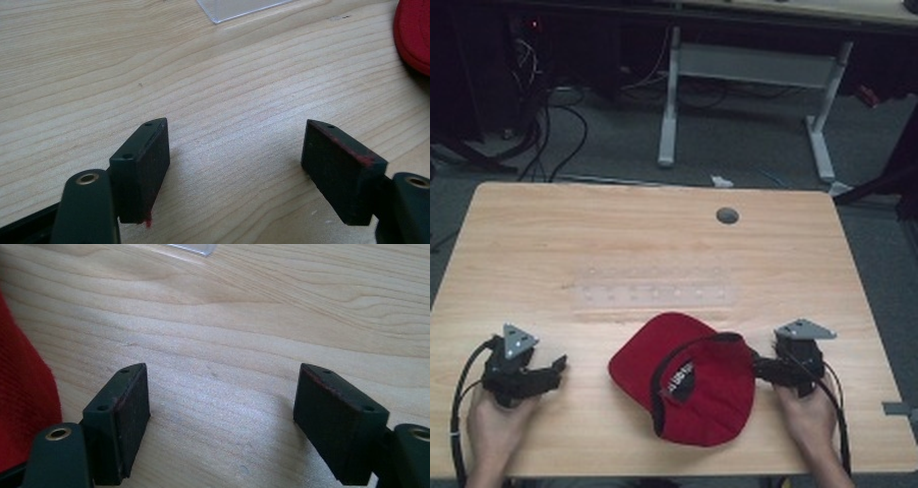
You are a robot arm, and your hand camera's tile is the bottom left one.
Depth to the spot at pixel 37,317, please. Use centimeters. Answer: 12.9 centimeters
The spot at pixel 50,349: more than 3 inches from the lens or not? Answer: Yes
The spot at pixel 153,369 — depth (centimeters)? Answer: 11.7 centimeters
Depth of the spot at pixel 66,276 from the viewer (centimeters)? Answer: 14.4 centimeters
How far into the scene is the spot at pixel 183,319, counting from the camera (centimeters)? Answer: 13.3 centimeters
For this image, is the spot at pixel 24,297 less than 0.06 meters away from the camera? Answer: No
